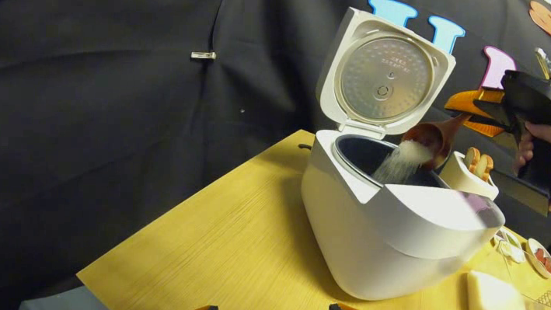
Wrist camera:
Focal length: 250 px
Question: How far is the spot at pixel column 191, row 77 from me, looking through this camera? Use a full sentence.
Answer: From the lens, the spot at pixel column 191, row 77 is about 0.804 m away.

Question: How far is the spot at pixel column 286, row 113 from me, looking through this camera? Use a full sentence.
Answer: From the lens, the spot at pixel column 286, row 113 is about 0.873 m away.

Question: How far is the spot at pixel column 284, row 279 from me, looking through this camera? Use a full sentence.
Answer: From the lens, the spot at pixel column 284, row 279 is about 0.292 m away.

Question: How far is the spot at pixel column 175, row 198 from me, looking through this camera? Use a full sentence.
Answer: From the lens, the spot at pixel column 175, row 198 is about 0.927 m away.

